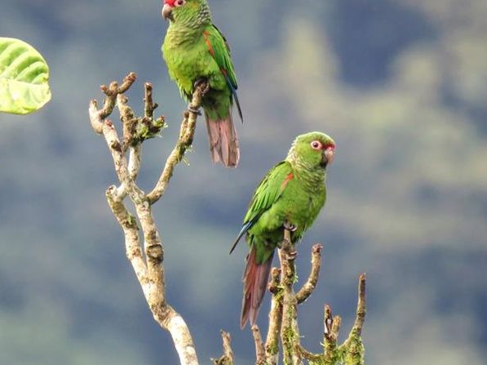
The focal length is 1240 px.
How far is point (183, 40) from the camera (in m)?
1.508
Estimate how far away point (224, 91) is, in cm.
151.7
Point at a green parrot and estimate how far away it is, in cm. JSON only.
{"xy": [281, 211], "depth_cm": 133.4}
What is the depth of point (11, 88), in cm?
76.0
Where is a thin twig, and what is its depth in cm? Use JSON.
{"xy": [179, 144], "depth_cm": 112.8}
